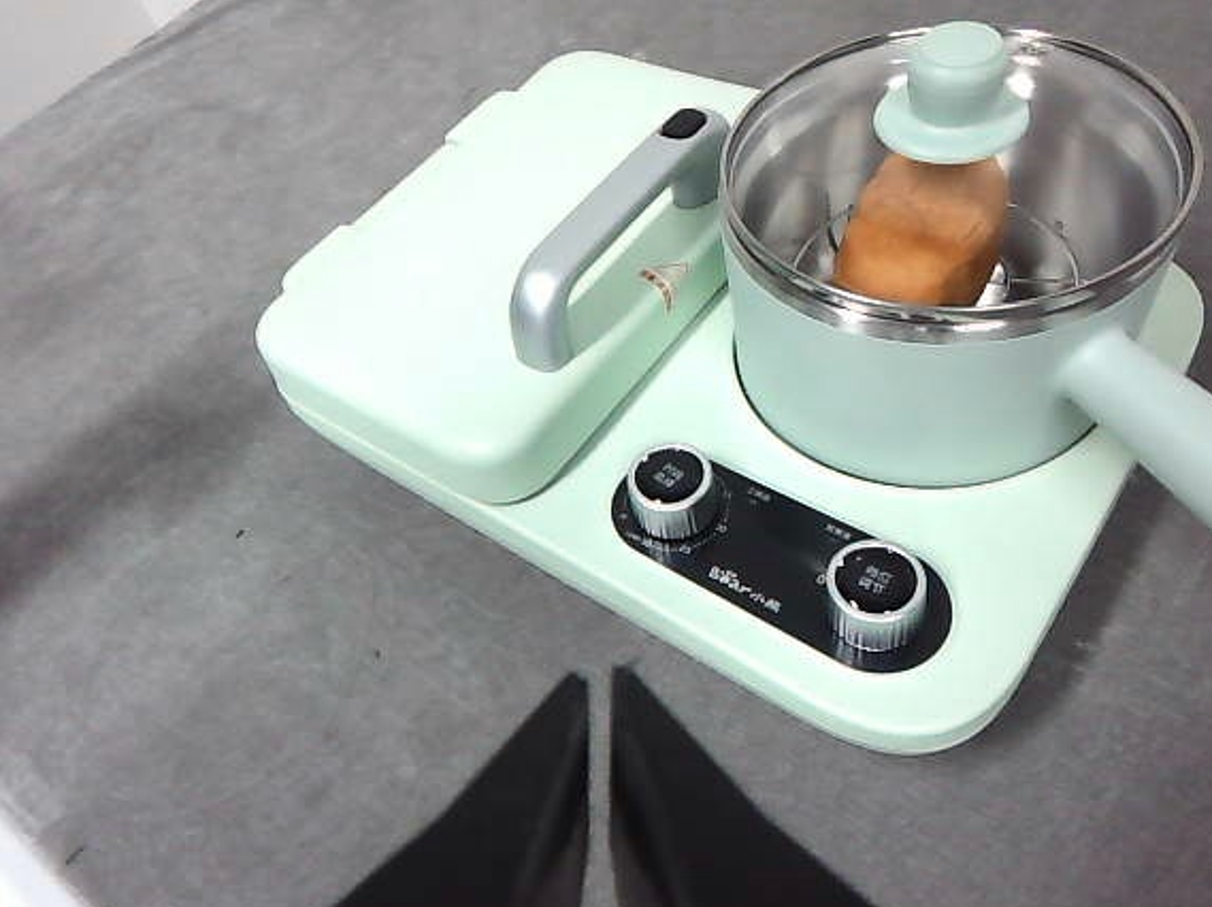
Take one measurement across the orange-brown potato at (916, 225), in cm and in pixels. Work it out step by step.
Physical size ≈ 5.1 cm
Endpoints: (852, 217), (1000, 237)
Apparent size = √((1000 − 852)² + (237 − 217)²) = 149 px
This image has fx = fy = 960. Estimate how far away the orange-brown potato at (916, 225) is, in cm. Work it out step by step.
Depth = focal length × physical size ÷ apparent size = 960 × 5.1 ÷ 149 = 32.9 cm
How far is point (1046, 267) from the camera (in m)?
0.370
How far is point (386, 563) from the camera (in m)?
0.461
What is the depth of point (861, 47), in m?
0.370
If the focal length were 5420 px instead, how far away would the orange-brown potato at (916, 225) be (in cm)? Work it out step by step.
Depth = focal length × physical size ÷ apparent size = 5420 × 5.1 ÷ 149 = 185.5 cm
